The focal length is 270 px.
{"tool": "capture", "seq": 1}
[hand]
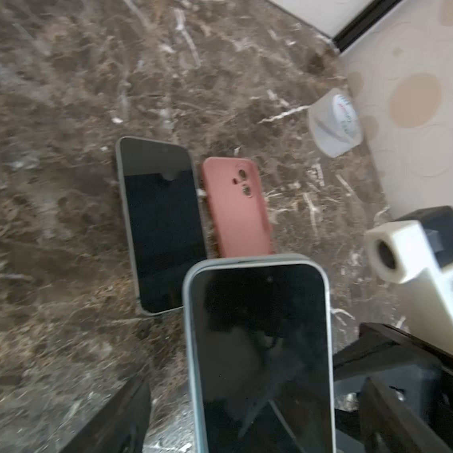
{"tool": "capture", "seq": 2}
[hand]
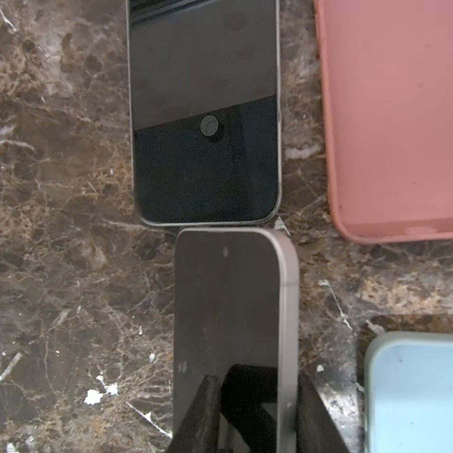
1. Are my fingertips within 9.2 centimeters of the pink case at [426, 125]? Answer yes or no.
no
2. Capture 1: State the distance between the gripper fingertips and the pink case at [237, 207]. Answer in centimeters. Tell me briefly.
About 23.0 centimeters from the pink case at [237, 207].
